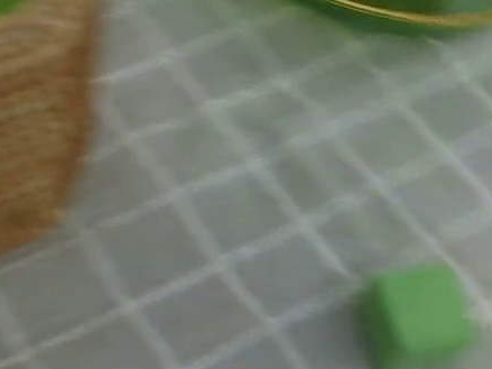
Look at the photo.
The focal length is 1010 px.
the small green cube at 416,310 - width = 5 centimeters
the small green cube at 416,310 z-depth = 42 centimeters
